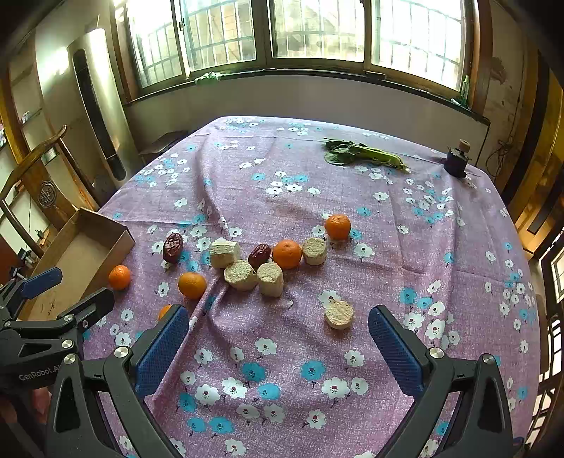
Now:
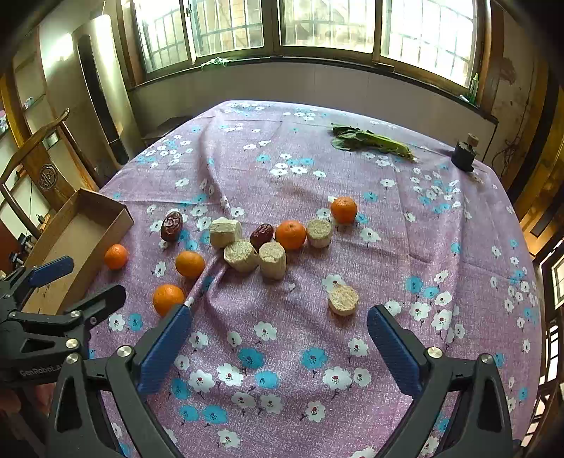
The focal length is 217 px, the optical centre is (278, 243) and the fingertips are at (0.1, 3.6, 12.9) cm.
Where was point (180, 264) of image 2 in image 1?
[182, 284]
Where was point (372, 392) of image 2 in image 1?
[369, 400]
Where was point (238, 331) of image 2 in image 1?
[240, 347]
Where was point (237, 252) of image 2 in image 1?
[236, 272]
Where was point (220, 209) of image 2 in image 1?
[219, 230]
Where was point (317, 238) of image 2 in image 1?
[312, 256]
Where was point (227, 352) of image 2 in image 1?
[230, 367]
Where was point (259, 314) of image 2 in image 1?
[259, 330]
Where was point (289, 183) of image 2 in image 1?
[284, 201]
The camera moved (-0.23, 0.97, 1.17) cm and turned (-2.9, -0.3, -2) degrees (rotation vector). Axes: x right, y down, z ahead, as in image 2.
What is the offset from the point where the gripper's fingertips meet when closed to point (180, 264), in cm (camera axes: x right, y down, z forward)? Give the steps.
Match in image 1: (182, 284)
Lens distortion: small
Corrected for the turn = (182, 284) rotated by (2.9, 0.3, 2) degrees = (183, 269)
Shift in y = 269 − 264 = 5 px, too small to triangulate
Estimated depth ≈ 21.1 cm
Right of the camera ≈ -10.4 cm
Down from the camera ≈ 2.3 cm
Offset = (right, down, depth) − fingertips = (-10.4, 2.3, 21.1) − (0.1, 3.6, 12.9) = (-10.5, -1.3, 8.2) cm
If I closed now, would that point be between the fingertips? no
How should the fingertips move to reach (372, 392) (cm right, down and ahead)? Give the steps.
Match in image 1: (369, 400)
Lens distortion: large, but it has little effect on this depth
Corrected for the turn = (369, 400) rotated by (2.9, 0.3, 2) degrees = (362, 387)
Shift in x = 362 − 372 = -10 px
Pixels from centre = 362 − 278 = 84 px
Depth = (focal length × move right − pixels from centre × move ahead) / shift = (217 × (-0.23) − 84 × 1.17) / (-10) = (-49.91 − 98.28) / (-10) = -148.19 / (-10) = 14.8 cm
Right of the camera ≈ 8.4 cm
Down from the camera ≈ 13.5 cm
Offset = (right, down, depth) − fingertips = (8.4, 13.5, 14.8) − (0.1, 3.6, 12.9) = (8.3, 9.9, 1.9) cm
If I closed now, would that point be between the fingertips? no
